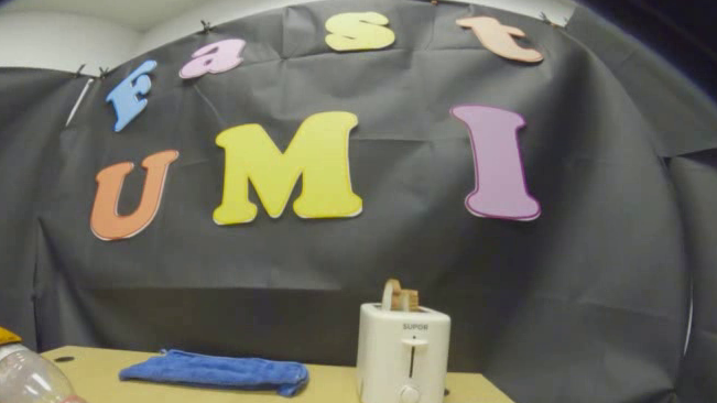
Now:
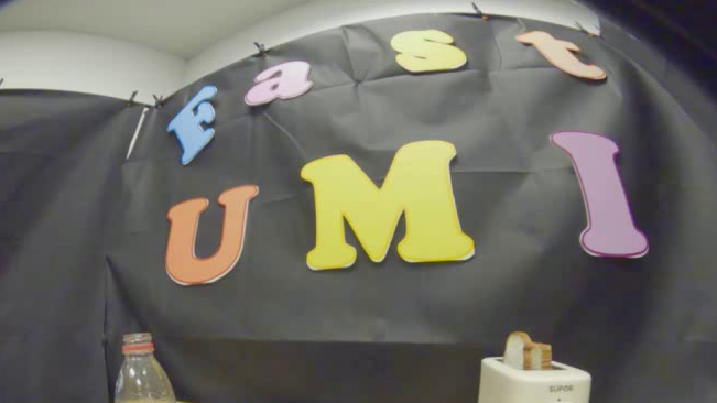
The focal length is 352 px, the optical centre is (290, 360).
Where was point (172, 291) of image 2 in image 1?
[94, 246]
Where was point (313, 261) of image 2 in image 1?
[218, 217]
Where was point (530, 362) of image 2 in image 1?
[397, 305]
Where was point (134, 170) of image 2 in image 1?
[71, 136]
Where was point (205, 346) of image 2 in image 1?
[121, 297]
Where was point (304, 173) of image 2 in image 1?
[218, 139]
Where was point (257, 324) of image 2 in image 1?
[166, 275]
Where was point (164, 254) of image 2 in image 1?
[90, 213]
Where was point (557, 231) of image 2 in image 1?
[444, 193]
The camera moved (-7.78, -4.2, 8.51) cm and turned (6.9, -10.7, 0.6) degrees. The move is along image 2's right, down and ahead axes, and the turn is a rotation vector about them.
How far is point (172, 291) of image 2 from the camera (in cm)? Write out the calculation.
Same point in image 1: (94, 246)
Lens distortion: too large to triangulate
Depth ≈ 94.7 cm
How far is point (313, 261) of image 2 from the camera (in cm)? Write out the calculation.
Same point in image 1: (218, 217)
Lens distortion: too large to triangulate
Depth ≈ 75.1 cm
